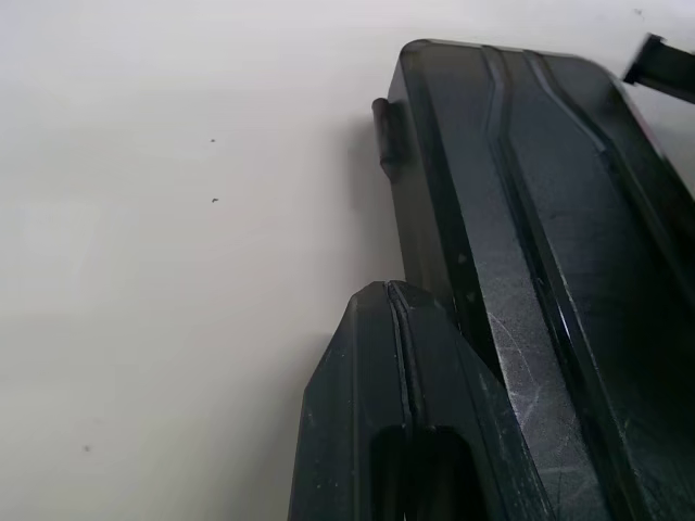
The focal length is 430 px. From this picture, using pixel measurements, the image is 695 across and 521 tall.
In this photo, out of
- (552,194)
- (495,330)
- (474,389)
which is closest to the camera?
(474,389)

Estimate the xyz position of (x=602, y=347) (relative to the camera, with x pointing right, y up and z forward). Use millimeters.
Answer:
(51, -17, 85)

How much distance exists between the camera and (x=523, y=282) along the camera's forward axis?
0.298 feet

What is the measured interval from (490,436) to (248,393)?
54mm

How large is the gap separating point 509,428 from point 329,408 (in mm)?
25

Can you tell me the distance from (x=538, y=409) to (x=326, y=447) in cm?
4.2

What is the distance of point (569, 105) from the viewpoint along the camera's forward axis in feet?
0.423

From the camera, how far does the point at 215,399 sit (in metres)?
0.091

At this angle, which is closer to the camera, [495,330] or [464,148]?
[495,330]

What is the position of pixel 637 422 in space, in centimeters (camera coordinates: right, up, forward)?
(5.3, -2.9, 7.7)

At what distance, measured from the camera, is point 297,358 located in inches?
3.83

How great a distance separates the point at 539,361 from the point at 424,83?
83 millimetres

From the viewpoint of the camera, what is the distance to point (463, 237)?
0.095 m

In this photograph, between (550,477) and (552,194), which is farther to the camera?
(552,194)

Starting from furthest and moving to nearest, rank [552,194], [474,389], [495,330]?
[552,194], [495,330], [474,389]

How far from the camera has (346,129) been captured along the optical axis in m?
0.142

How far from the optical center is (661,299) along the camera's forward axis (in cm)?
9.5

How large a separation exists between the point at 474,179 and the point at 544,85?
0.178ft

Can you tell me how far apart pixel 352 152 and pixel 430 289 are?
0.060 m

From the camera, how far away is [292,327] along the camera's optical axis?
10.1cm

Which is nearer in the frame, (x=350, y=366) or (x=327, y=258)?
(x=350, y=366)

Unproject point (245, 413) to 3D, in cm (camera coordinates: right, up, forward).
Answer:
(-2.1, -3.2, 9.0)

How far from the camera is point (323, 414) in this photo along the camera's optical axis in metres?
0.061
